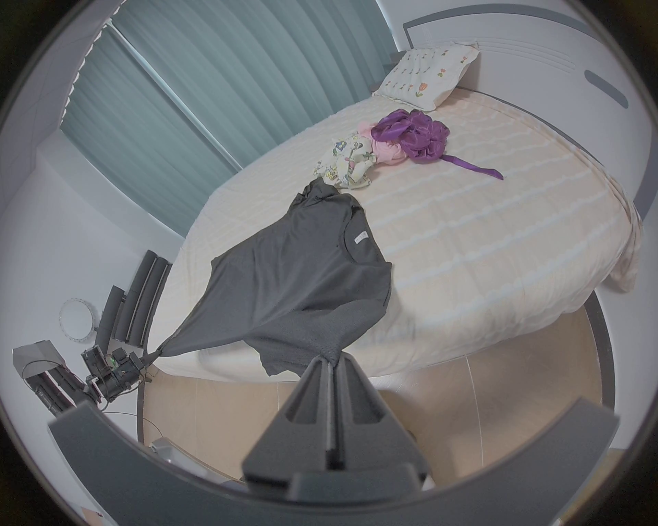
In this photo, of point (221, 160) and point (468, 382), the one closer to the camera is point (468, 382).
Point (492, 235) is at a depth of 25 centimetres.
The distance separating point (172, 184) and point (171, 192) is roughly 13 centimetres.
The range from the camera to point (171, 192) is 162 centimetres.
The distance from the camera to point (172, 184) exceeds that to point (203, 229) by 56 centimetres.
